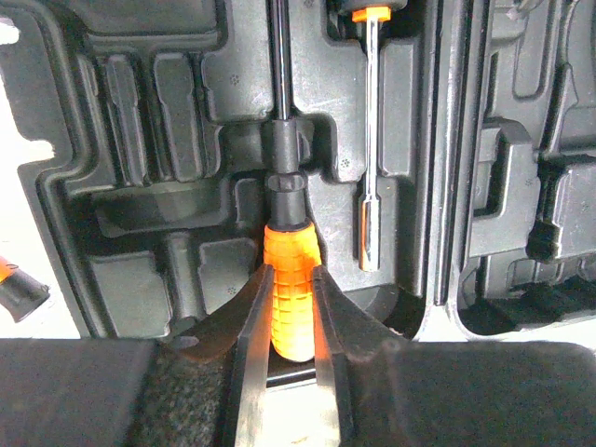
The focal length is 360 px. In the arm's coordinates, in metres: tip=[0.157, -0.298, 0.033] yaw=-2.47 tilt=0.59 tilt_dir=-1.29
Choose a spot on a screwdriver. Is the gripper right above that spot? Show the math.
Screwdriver: at (292, 251)
Where the gripper would land: (290, 273)
Offset right in the image ≈ -0.001 m
Offset up in the image ≈ 0.013 m
Image right, in the arm's axes = (cos(yaw), sin(yaw)) = (cos(-2.47), sin(-2.47)) = (-0.783, -0.622)
Image up, in the arm's axes = (-sin(yaw), cos(yaw)) = (0.622, -0.783)
Move = offset right * image right + offset up * image up = -0.001 * (-0.783, -0.622) + 0.013 * (0.622, -0.783) = (0.009, -0.010) m
Target = tip + move = (0.157, -0.298) + (0.009, -0.010) = (0.166, -0.308) m
Distance to move = sqrt(0.009^2 + (-0.010)^2) = 0.013 m
Lined up (within 0.02 m)? 0.013 < 0.02, so yes
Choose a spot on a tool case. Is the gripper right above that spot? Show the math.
Tool case: at (147, 93)
Where the gripper would land: (290, 273)
Offset right in the image ≈ -0.047 m
Offset up in the image ≈ 0.069 m
Image right, in the arm's axes = (cos(yaw), sin(yaw)) = (cos(-2.47), sin(-2.47)) = (-0.783, -0.622)
Image up, in the arm's axes = (-sin(yaw), cos(yaw)) = (0.622, -0.783)
Move = offset right * image right + offset up * image up = -0.047 * (-0.783, -0.622) + 0.069 * (0.622, -0.783) = (0.080, -0.025) m
Target = tip + move = (0.157, -0.298) + (0.080, -0.025) = (0.237, -0.323) m
Distance to move = sqrt(0.080^2 + (-0.025)^2) = 0.084 m
Lined up (within 0.02 m)? 0.084 >= 0.02, so no
